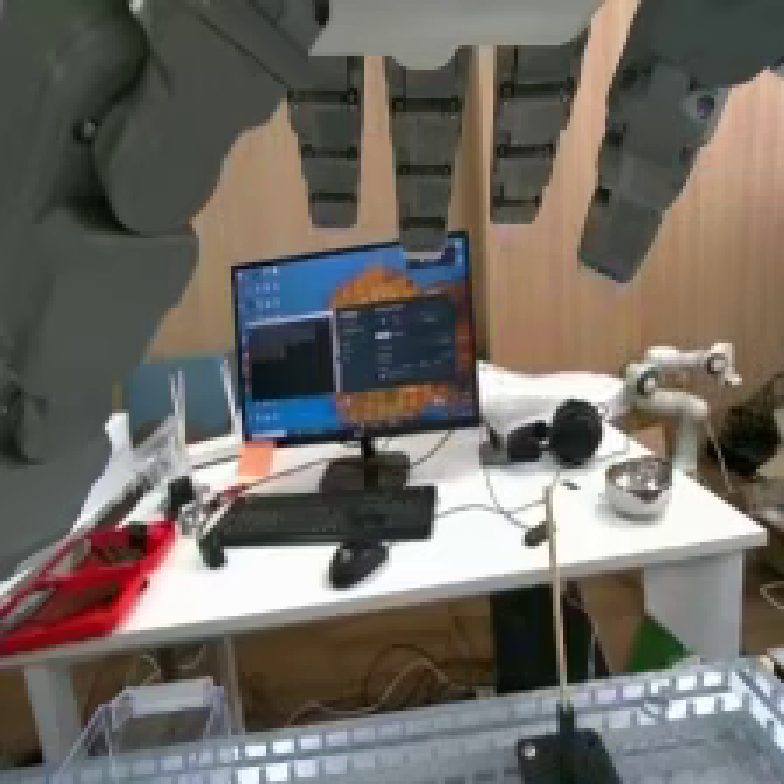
Q: Moving sideways, through which edge could the metal bowl at pixel (x=642, y=488) leave the frame only after the longer trip: right or left?
A: left
Q: If only the right half of the picture were blacked out, would the metal bowl at pixel (x=642, y=488) be mostly blacked out too?
A: yes
